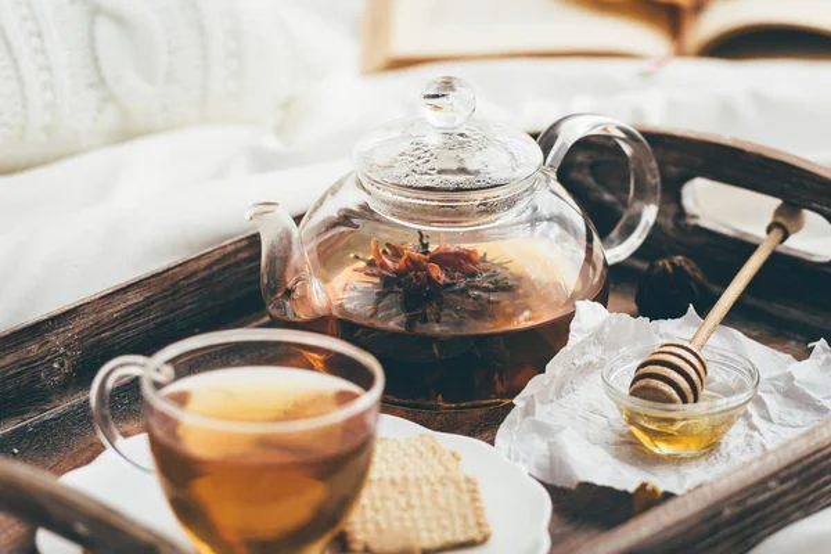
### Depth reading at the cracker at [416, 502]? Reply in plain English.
Around 25.6 inches.

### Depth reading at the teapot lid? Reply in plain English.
Around 29.9 inches.

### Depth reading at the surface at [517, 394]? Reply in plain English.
Around 29.9 inches.

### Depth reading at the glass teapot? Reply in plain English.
Around 29.5 inches.

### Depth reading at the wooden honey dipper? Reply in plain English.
Around 28.4 inches.

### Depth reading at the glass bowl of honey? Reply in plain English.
Around 27.6 inches.

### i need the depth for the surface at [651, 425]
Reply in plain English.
27.9 inches or so.

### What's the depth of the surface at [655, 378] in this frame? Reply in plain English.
Its depth is about 28.2 inches.

